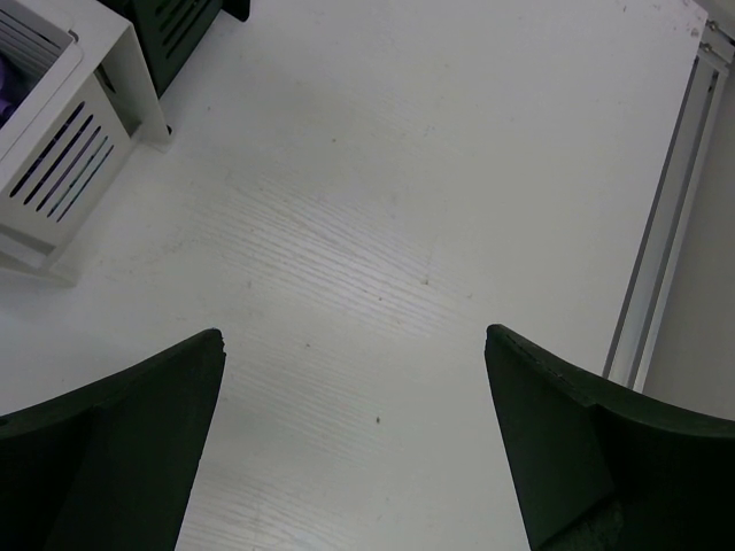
Q: What is the distance between the camera and the point at (608, 535)?
A: 7.5 centimetres
Q: Given the point at (52, 215) and the point at (711, 335), return the one closer to the camera.
A: The point at (52, 215)
Q: Straight-line distance, the point at (95, 455) to the point at (709, 183)?
A: 56.4 centimetres
Q: distance from camera to the point at (650, 170)?
A: 41.9 centimetres
Q: Checking: how far is the point at (191, 26) from the point at (608, 535)?
A: 30.4 centimetres
Q: Can you tell how far the point at (95, 455) is from the camera?
A: 8.0 centimetres
Q: Tell me whether the point at (709, 183) is closer to the camera than the point at (191, 26). Reply YES or NO.
A: NO
